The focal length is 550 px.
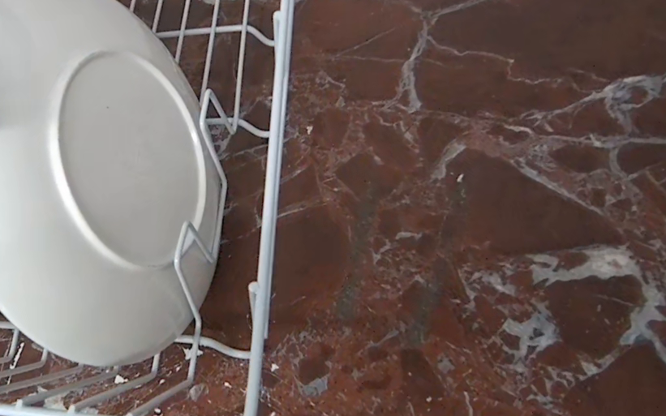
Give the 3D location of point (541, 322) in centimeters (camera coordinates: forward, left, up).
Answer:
(33.6, -10.6, -5.8)

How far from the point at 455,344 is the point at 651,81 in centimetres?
20.1

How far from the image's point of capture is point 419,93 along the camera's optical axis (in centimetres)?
40.6

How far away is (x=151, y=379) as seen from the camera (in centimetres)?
32.7

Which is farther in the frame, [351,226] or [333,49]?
[333,49]

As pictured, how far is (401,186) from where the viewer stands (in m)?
0.376

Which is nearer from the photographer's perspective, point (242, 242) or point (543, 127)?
point (242, 242)

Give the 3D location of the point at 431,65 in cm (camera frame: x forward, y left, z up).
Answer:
(41.7, -6.3, 9.5)

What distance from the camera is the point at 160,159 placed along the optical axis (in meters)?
0.291

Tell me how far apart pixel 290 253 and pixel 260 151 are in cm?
7.8

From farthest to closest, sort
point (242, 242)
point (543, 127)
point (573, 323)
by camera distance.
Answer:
1. point (543, 127)
2. point (242, 242)
3. point (573, 323)

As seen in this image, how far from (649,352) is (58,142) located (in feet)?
1.015

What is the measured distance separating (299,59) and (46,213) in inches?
9.95

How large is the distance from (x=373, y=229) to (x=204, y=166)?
11.4cm

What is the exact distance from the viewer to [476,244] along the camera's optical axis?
0.358 meters

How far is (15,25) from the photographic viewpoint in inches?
9.05

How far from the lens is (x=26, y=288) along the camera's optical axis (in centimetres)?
21.7

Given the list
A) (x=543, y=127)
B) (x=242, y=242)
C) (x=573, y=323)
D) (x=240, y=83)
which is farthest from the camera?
(x=240, y=83)

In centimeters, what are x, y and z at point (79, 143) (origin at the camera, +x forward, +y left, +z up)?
(24.1, 12.1, 2.9)

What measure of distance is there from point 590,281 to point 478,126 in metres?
0.109

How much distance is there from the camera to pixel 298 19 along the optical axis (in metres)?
0.446

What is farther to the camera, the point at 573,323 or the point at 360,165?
the point at 360,165

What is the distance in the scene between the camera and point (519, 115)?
1.291 ft
